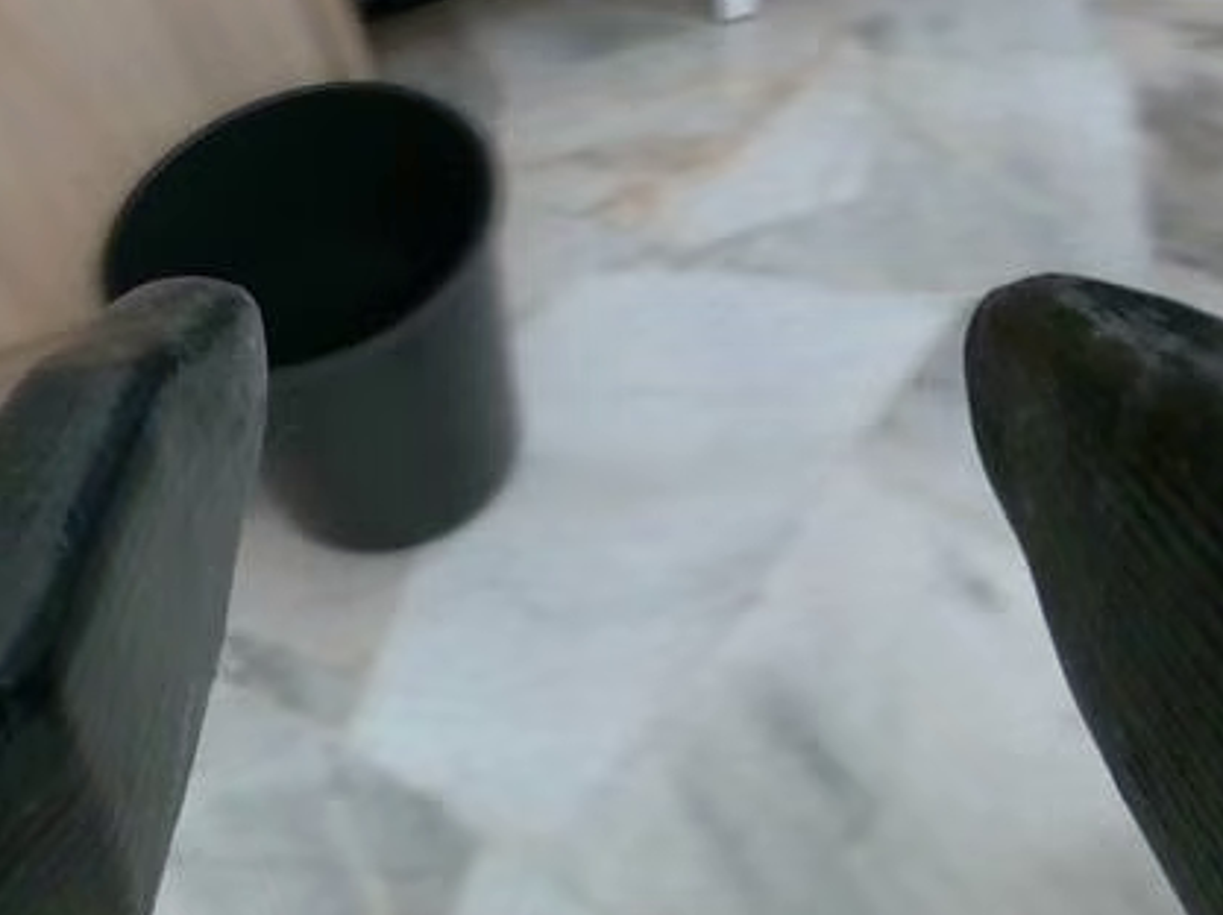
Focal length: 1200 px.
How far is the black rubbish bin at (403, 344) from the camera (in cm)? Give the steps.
Physical size ≈ 34.1 cm
Edge pixels: (218, 122), (507, 469)
Size in the image = √((507 - 218)² + (469 - 122)²) = 452 px
Depth = focal length · physical size / size in the image = 1200 · 34.1 / 452 = 90.5 cm
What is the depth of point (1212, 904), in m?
0.072
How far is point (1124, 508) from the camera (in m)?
0.078
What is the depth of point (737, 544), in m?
0.897
